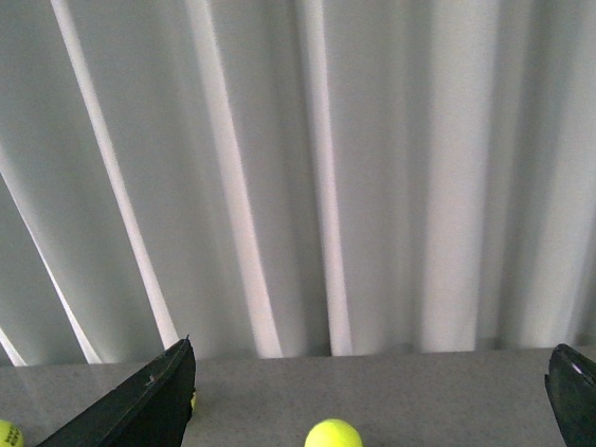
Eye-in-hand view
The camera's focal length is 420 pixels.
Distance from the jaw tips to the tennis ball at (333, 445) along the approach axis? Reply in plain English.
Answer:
Measured along the approach axis, the fingertips are short of the tennis ball at (333, 445) by 22.0 cm.
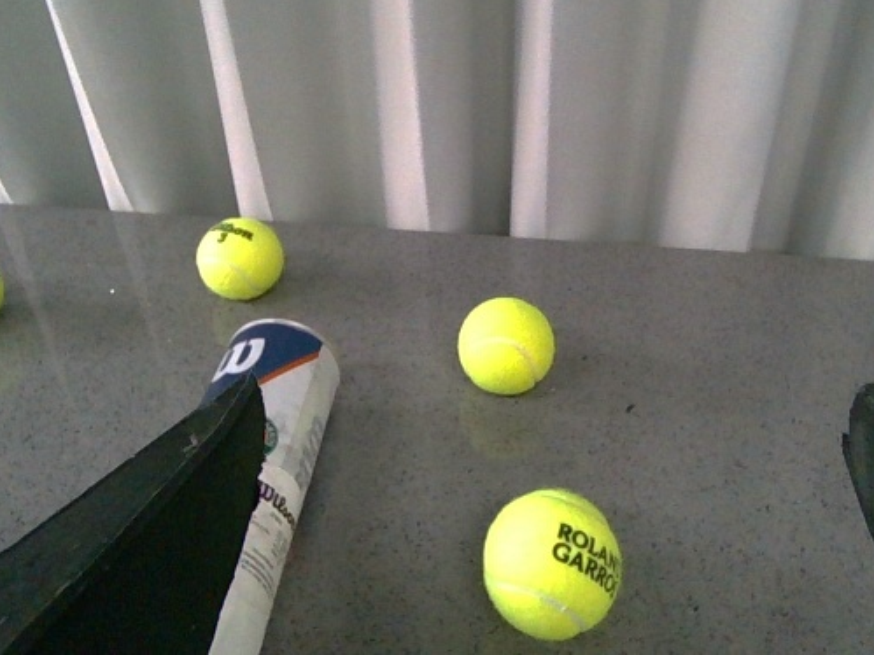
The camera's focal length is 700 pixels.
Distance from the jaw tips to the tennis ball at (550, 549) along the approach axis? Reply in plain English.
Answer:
Measured along the approach axis, the fingertips are short of the tennis ball at (550, 549) by 12.7 cm.
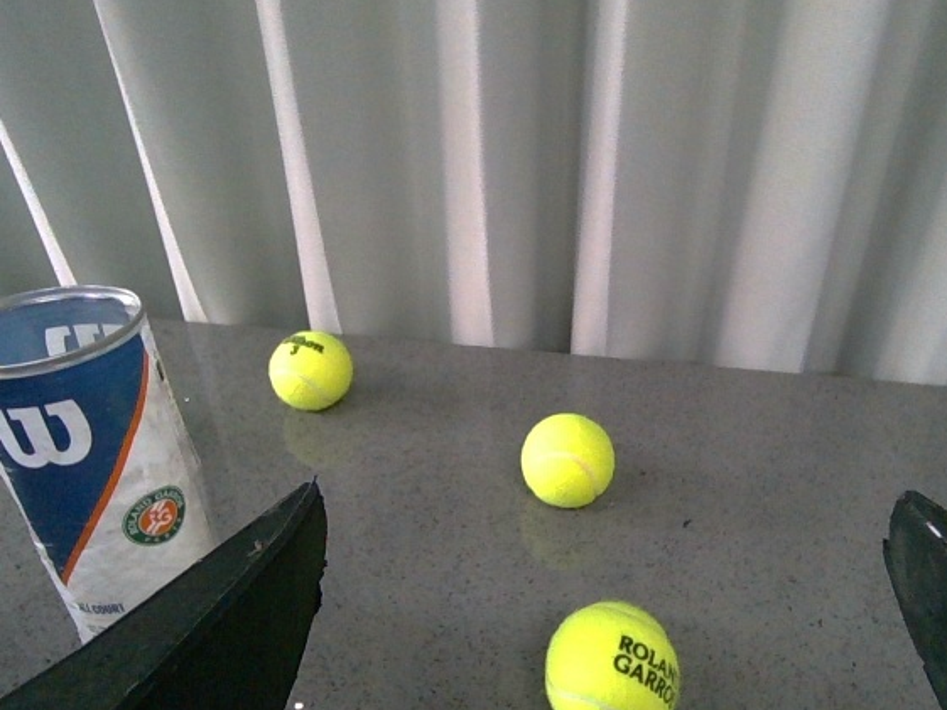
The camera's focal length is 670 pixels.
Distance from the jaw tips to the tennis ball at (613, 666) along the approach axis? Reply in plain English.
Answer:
Measured along the approach axis, the fingertips are short of the tennis ball at (613, 666) by 12.0 cm.
